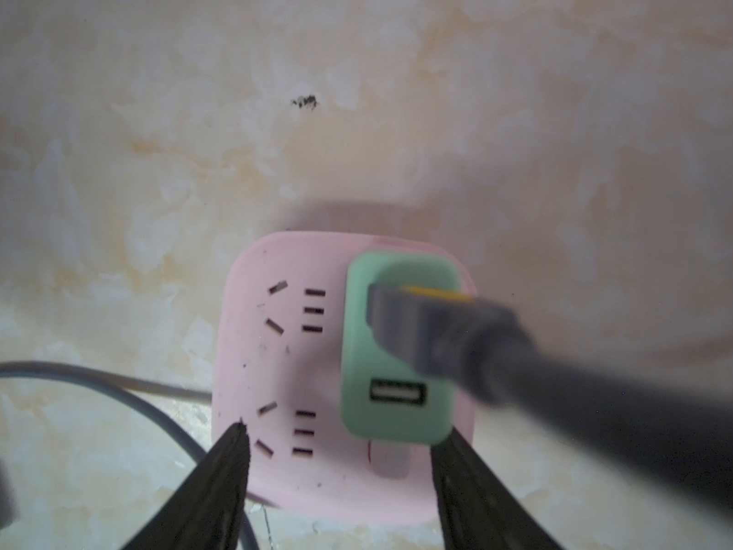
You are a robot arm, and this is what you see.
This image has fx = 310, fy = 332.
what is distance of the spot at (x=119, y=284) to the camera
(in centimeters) approximately 13.9 cm
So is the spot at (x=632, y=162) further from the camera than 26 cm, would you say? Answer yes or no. no
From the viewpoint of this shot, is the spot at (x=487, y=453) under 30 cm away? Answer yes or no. yes
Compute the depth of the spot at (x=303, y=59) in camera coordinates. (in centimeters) approximately 14.1 cm
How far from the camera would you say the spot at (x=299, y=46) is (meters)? approximately 0.141 m
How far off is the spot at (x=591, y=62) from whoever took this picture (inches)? approximately 5.7 in
